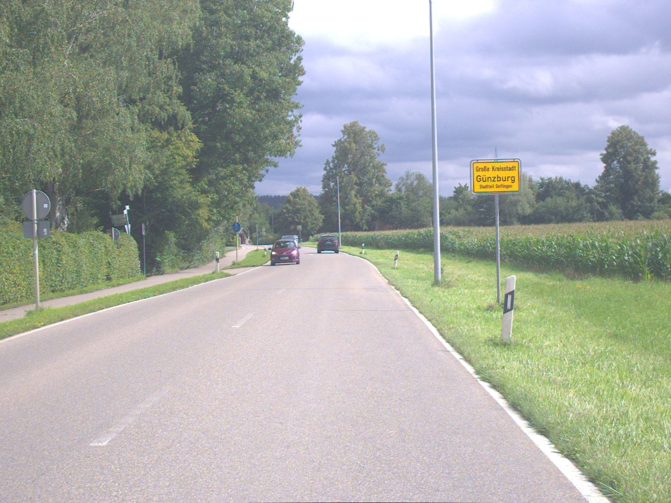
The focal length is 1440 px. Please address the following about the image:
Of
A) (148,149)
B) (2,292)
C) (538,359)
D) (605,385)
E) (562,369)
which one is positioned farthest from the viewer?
(148,149)

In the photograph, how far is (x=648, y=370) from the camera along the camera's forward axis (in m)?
16.5

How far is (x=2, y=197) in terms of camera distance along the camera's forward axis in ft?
150

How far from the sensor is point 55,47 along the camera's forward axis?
4390 centimetres

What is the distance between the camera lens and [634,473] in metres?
8.57

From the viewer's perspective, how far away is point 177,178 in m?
79.1

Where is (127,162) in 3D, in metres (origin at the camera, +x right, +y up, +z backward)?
(-9.25, 3.90, -63.93)

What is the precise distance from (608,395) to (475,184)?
14.6m

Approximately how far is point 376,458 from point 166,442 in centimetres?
162

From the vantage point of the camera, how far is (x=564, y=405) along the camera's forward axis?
11.8m

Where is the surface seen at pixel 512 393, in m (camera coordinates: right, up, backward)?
(1.66, -1.32, -13.43)

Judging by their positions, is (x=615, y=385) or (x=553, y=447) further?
(x=615, y=385)

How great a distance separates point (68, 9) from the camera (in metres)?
43.8

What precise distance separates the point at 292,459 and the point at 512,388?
456 cm

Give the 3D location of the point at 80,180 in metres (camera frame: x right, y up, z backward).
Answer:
(-11.17, 3.07, -63.09)

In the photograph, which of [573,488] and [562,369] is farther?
[562,369]

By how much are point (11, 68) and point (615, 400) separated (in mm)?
29418

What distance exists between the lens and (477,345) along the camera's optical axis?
1825 cm

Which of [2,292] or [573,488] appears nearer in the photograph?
[573,488]

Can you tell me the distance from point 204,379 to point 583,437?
546 cm

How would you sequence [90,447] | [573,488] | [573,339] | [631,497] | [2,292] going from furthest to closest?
[2,292] → [573,339] → [90,447] → [573,488] → [631,497]

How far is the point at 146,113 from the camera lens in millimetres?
68425

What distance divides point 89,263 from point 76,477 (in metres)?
48.1
